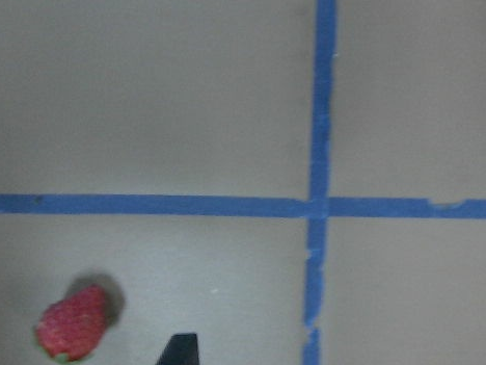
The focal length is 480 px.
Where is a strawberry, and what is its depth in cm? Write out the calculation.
Location: (70, 332)
Edges: (62, 299), (89, 353)
Apparent span = √((89 - 62)² + (353 - 299)²) = 60 px
True span ≈ 2.9 cm
Distance from the camera = focal length · true span / apparent span = 480 · 2.9 / 60 = 23.2 cm
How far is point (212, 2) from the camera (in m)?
0.219
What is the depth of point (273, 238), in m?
0.238
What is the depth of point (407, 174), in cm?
23.2
